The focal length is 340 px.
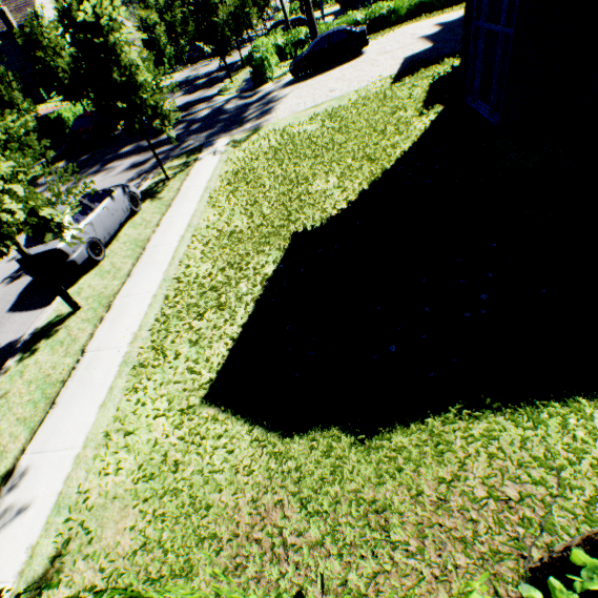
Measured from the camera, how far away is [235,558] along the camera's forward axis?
390 centimetres

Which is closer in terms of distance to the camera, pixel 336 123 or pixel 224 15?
pixel 336 123

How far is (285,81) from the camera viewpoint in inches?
904

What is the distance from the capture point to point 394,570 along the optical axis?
124 inches

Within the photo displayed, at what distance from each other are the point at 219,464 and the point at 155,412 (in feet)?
5.84

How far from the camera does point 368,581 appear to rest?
122 inches

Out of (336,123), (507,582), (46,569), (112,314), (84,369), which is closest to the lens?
(507,582)

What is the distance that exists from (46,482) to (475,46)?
1406cm

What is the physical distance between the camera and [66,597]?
159 inches

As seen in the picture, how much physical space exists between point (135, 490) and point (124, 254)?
755 centimetres

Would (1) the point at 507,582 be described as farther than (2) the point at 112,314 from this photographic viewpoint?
No

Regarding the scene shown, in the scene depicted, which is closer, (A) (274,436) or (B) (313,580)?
(B) (313,580)

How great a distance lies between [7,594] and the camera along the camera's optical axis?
4.19m

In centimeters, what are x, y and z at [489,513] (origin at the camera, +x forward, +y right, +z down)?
(324, 188, 213)

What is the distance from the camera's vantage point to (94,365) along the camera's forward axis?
705 cm

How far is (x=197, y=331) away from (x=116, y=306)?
2.82 meters

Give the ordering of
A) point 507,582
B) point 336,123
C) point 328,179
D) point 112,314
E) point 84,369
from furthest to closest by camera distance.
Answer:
point 336,123 → point 328,179 → point 112,314 → point 84,369 → point 507,582

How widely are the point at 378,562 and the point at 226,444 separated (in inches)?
105

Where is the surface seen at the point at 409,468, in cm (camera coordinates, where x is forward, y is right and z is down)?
(377, 126, 194)

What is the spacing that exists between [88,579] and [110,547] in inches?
15.1

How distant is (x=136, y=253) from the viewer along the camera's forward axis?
1030cm

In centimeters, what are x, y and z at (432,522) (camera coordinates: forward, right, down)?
(325, 133, 223)

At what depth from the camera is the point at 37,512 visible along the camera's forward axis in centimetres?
492
